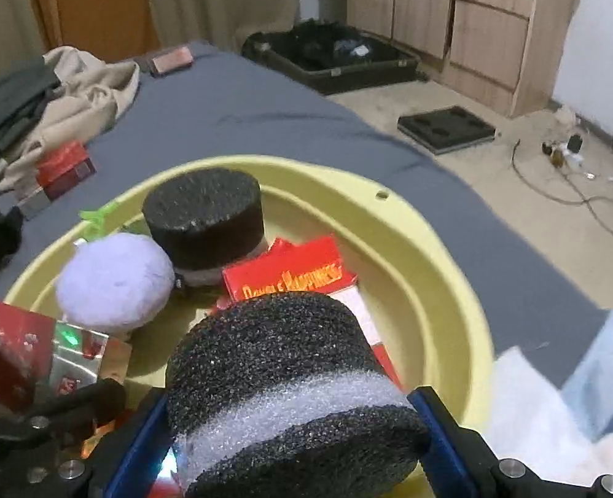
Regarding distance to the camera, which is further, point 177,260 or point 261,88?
point 261,88

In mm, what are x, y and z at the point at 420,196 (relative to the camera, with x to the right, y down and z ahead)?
(79, -38, 269)

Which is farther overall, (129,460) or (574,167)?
(574,167)

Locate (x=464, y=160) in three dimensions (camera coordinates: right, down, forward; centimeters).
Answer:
(53.1, -30.6, 125.3)

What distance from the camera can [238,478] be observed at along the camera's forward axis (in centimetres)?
7.0

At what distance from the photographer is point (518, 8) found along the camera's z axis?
3.826ft

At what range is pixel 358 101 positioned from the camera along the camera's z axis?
1.532 meters

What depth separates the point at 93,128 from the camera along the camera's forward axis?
1.227 feet

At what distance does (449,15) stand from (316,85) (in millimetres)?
687

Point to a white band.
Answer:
(294,410)

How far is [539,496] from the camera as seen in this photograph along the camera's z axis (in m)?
0.059

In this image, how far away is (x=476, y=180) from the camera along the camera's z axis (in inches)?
46.56

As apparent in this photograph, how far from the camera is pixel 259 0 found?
1412mm

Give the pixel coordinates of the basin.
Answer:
(440, 267)

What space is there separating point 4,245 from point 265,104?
27.8 centimetres

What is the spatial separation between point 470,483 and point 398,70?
5.949 feet

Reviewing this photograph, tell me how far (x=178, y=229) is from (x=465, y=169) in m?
1.209

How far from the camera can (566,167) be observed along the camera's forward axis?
1259mm

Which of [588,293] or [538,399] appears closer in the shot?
[538,399]
